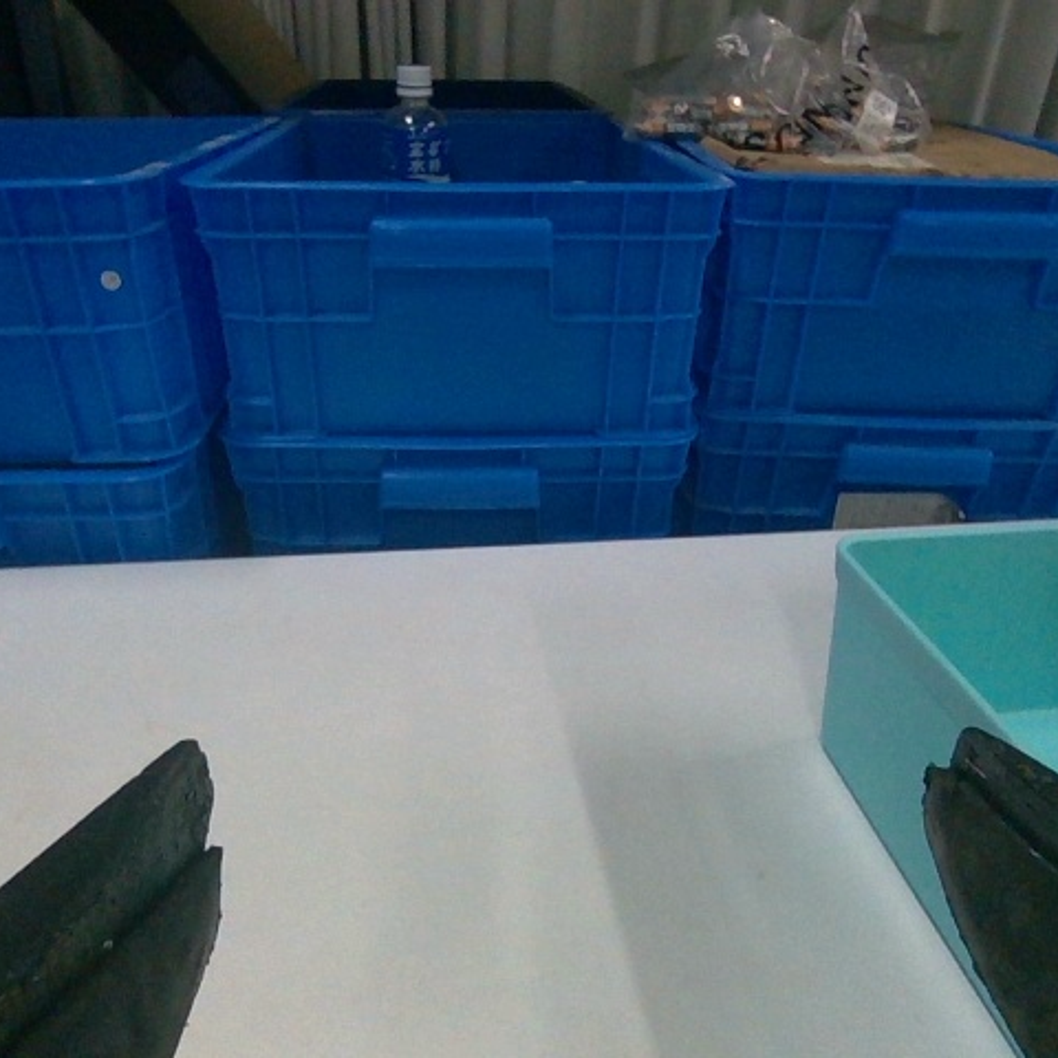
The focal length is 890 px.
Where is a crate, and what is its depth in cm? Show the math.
Location: (519, 296)
Opposite edges: (216, 277), (701, 271)
Size in the image = sqrt((701 - 216)^2 + (277 - 271)^2) = 485 px
Physical size: about 28.6 cm
Depth = focal length * physical size / size in the image = 890 * 28.6 / 485 = 52.5 cm
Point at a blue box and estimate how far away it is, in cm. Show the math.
Location: (366, 494)
Opposite edges: (243, 495), (673, 490)
Size in the image = sqrt((673 - 243)^2 + (495 - 490)^2) = 430 px
Physical size: about 28.8 cm
Depth = focal length * physical size / size in the image = 890 * 28.8 / 430 = 59.6 cm
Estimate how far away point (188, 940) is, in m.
0.094
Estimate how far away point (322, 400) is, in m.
0.560
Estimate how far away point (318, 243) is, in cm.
50.5
